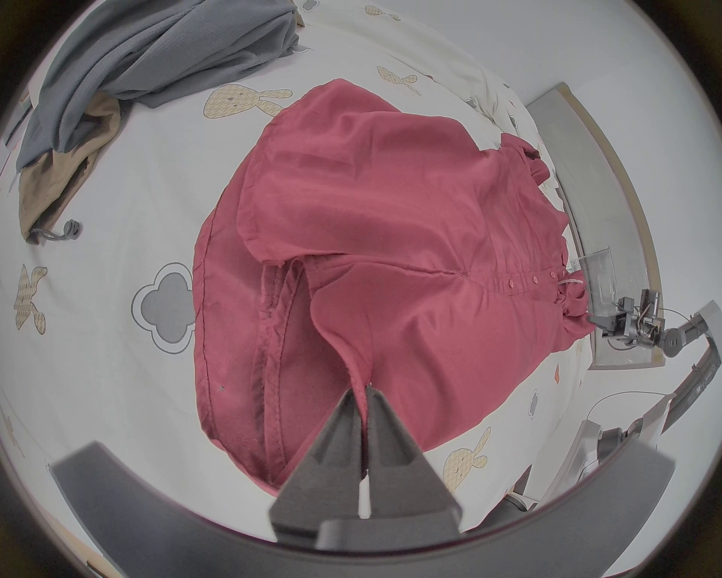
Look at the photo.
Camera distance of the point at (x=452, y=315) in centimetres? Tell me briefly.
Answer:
Close to 14.1 cm.
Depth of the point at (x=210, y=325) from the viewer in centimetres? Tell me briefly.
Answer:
Estimated at 8.6 cm.
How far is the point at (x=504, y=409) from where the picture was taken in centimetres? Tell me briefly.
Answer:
Around 17.8 cm.
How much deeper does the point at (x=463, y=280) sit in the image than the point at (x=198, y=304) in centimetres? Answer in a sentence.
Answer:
That's about 7.1 cm.
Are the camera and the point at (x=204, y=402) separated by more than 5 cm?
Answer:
yes
